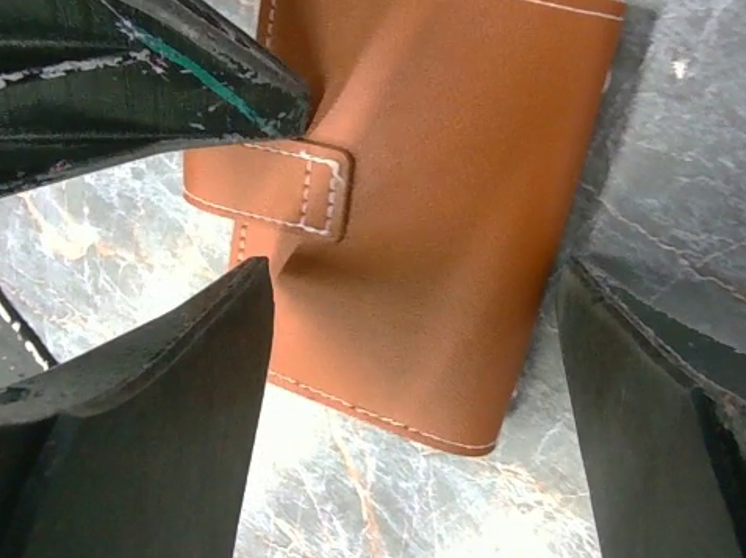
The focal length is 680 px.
Q: Which direction and how far sideways to align the fingertips with the brown card holder at (x=399, y=210)? (Unit: centimeters)
A: From here, 0.3 cm left.
Q: How far should the end effector advance along its axis to be level with the brown card holder at (x=399, y=210)? (Unit: centimeters)
A: It's 0.8 cm.
